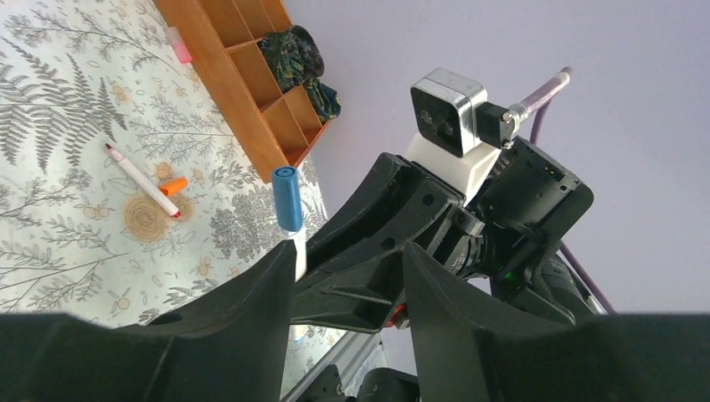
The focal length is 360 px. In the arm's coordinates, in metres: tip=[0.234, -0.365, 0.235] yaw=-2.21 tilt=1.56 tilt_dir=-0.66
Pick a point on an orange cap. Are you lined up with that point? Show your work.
Orange cap: pixel (171, 188)
Spot straight below the gripper: (25, 331)
Gap right in the image ≈ 0.044 m
Gap up in the image ≈ 0.151 m
Image right, in the arm's axes = (cos(yaw), sin(yaw)) = (cos(-2.21), sin(-2.21)) = (-0.597, -0.803)
Image up, in the arm's axes = (-sin(yaw), cos(yaw)) = (0.803, -0.597)
Move = gap right × image right + gap up × image up = 0.044 × (-0.597, -0.803) + 0.151 × (0.803, -0.597) = (0.095, -0.125) m
Goal = tip + move = (0.234, -0.365) + (0.095, -0.125) = (0.329, -0.490) m
Length of the move = √(0.095² + (-0.125)²) = 0.157 m
Lined up (within 0.02 m)? 0.157 ≥ 0.02, so no
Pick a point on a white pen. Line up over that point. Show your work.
White pen: pixel (149, 188)
Spot straight below the gripper: (25, 331)
Gap right in the image ≈ 0.027 m
Gap up in the image ≈ 0.138 m
Image right, in the arm's axes = (cos(yaw), sin(yaw)) = (cos(-2.21), sin(-2.21)) = (-0.597, -0.803)
Image up, in the arm's axes = (-sin(yaw), cos(yaw)) = (0.803, -0.597)
Move = gap right × image right + gap up × image up = 0.027 × (-0.597, -0.803) + 0.138 × (0.803, -0.597) = (0.095, -0.104) m
Goal = tip + move = (0.234, -0.365) + (0.095, -0.104) = (0.329, -0.469) m
Length of the move = √(0.095² + (-0.104)²) = 0.141 m
Lined up already (within 0.02 m)? 0.141 ≥ 0.02, so no
